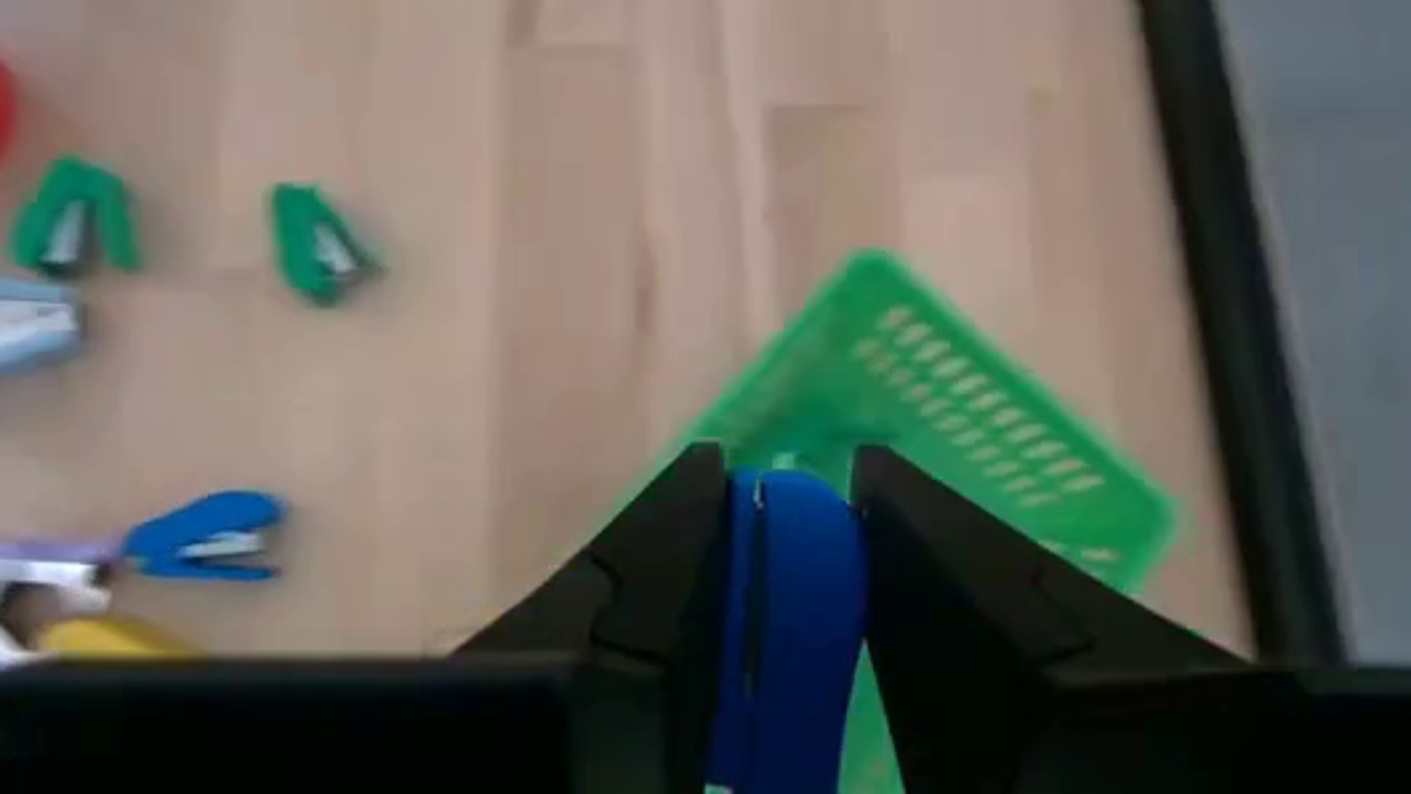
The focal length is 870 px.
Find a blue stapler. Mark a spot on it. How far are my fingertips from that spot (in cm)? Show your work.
Where the fingertips would meet: at (799, 488), depth ≈ 10.9 cm
Blue stapler: at (190, 542), depth ≈ 25.0 cm
Ahead = object depth − fingertip depth = 25.0 − 10.9 = 14.1 cm
Right of the fingertips ≈ -16.4 cm
Down from the fingertips ≈ 4.0 cm
Total distance = √(ahead² + right² + down²) = √(14.1² + (-16.4)² + 4.0²) = 22.0 cm
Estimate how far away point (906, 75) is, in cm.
31.7
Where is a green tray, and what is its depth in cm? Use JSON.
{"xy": [882, 371], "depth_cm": 27.5}
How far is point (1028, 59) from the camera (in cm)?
32.2
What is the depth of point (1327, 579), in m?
0.266
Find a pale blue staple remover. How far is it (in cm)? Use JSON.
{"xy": [17, 313], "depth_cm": 26.3}
